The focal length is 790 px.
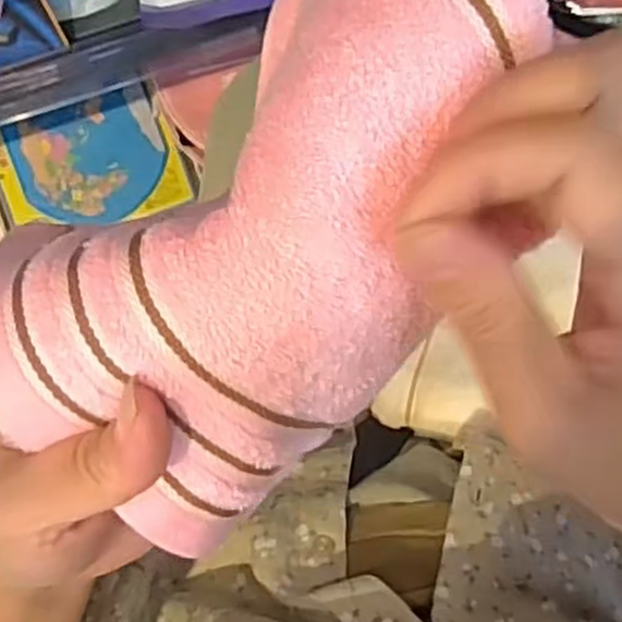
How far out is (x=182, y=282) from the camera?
0.179m

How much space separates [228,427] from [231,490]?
0.086 ft

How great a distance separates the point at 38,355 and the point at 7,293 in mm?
21

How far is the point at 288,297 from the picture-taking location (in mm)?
176

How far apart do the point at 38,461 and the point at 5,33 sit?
517 millimetres

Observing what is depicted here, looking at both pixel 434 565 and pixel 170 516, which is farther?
pixel 434 565

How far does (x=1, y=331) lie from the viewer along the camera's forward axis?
198mm

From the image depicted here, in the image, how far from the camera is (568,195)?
0.154m

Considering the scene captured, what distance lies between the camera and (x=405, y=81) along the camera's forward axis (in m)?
0.172

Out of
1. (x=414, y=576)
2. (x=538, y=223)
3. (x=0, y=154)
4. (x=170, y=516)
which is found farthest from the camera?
(x=0, y=154)

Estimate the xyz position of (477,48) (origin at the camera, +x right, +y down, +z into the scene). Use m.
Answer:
(0.036, -0.057, 0.174)

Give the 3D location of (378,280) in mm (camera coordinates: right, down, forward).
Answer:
(16, -7, 184)

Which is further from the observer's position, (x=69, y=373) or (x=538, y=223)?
(x=69, y=373)

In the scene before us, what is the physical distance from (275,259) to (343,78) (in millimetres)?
42

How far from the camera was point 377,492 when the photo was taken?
17.11 inches

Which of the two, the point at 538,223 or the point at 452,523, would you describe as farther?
the point at 452,523

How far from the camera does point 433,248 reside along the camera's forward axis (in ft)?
0.540

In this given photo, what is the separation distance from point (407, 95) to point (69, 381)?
0.340ft

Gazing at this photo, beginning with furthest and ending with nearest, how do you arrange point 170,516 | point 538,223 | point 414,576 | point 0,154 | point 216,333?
point 0,154 > point 414,576 > point 170,516 > point 216,333 > point 538,223

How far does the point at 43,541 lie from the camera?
8.10 inches

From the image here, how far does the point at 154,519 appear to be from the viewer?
0.731ft

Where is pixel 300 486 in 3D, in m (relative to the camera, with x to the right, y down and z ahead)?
(-0.006, 0.098, 0.440)

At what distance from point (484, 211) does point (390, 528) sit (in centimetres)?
29.3
